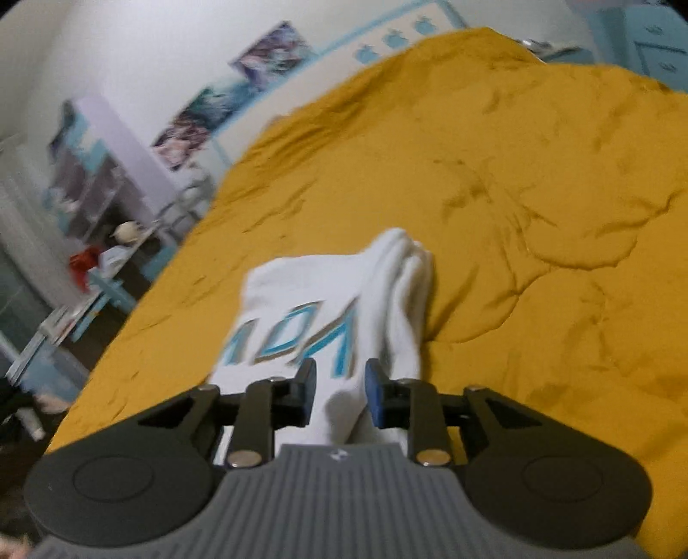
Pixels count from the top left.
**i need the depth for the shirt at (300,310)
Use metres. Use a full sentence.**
Along the camera's viewing axis, the shirt at (300,310) is 0.320 metres out.

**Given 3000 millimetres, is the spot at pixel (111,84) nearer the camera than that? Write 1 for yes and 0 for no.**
1

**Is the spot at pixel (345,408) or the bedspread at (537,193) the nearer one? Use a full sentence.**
Of the spot at pixel (345,408) and the bedspread at (537,193), nearest the camera position is the spot at pixel (345,408).

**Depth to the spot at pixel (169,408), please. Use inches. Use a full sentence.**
In camera coordinates, the spot at pixel (169,408) has a depth of 2.9 inches.

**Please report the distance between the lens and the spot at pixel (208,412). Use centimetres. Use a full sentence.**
The range from the camera to the spot at pixel (208,412) is 7.5 centimetres.

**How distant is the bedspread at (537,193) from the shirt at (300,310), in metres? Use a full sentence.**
The bedspread at (537,193) lies at a distance from the shirt at (300,310) of about 0.257 metres.

